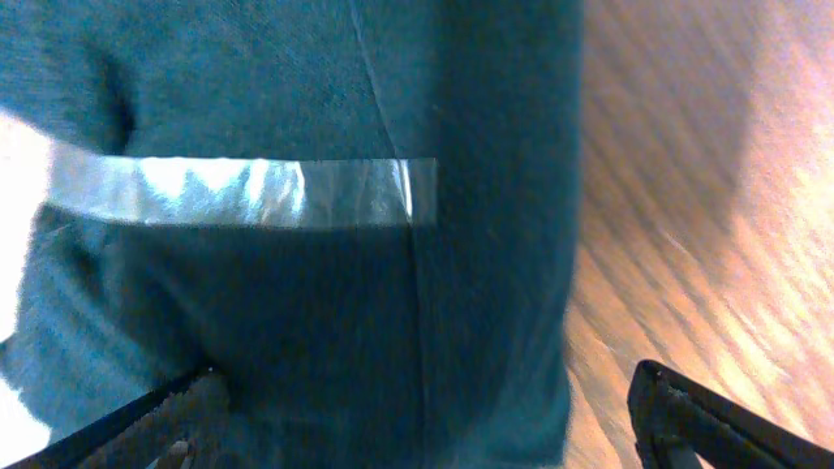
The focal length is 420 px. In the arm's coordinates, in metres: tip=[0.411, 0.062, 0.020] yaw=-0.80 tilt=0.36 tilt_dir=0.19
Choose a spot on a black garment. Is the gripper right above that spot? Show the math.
Black garment: at (378, 332)
Spot straight below the gripper: (402, 350)
Offset right in the picture ≈ -0.006 m
Offset up in the picture ≈ 0.005 m
Picture right, in the arm's axes = (cos(yaw), sin(yaw)) = (cos(-0.80), sin(-0.80)) = (0.697, -0.717)
Picture up, in the arm's axes = (-sin(yaw), cos(yaw)) = (0.717, 0.697)
Move = offset right × picture right + offset up × picture up = -0.006 × (0.697, -0.717) + 0.005 × (0.717, 0.697) = (-0.001, 0.008) m
Goal = tip + move = (0.411, 0.062) + (-0.001, 0.008) = (0.410, 0.070) m
Distance to move = √((-0.001)² + 0.008²) = 0.008 m
Lined up (within 0.02 m)? 0.008 < 0.02, so yes
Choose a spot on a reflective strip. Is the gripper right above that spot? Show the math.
Reflective strip: at (149, 190)
Spot straight below the gripper: (402, 350)
Offset right in the picture ≈ -0.061 m
Offset up in the picture ≈ 0.042 m
Picture right, in the arm's axes = (cos(yaw), sin(yaw)) = (cos(-0.80), sin(-0.80)) = (0.697, -0.717)
Picture up, in the arm's axes = (-sin(yaw), cos(yaw)) = (0.717, 0.697)
Move = offset right × picture right + offset up × picture up = -0.061 × (0.697, -0.717) + 0.042 × (0.717, 0.697) = (-0.012, 0.073) m
Goal = tip + move = (0.411, 0.062) + (-0.012, 0.073) = (0.399, 0.135) m
Distance to move = √((-0.012)² + 0.073²) = 0.074 m
Lined up (within 0.02 m)? 0.074 ≥ 0.02, so no
